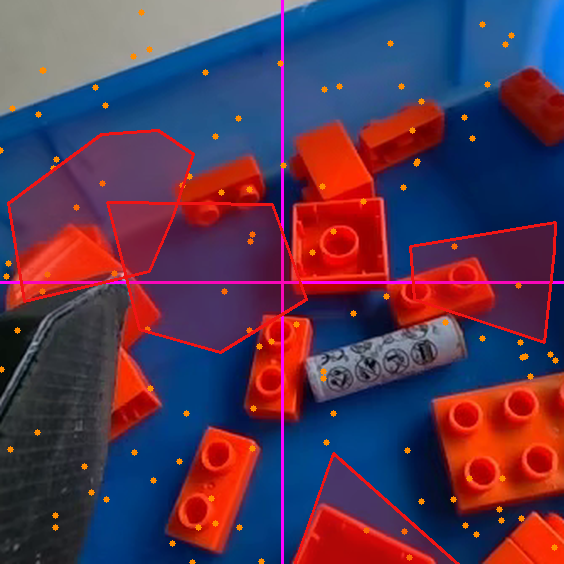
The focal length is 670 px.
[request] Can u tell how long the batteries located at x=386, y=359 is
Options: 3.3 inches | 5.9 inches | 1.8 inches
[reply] 1.8 inches
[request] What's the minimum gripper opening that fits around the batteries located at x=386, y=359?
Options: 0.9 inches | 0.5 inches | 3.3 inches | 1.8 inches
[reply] 0.5 inches
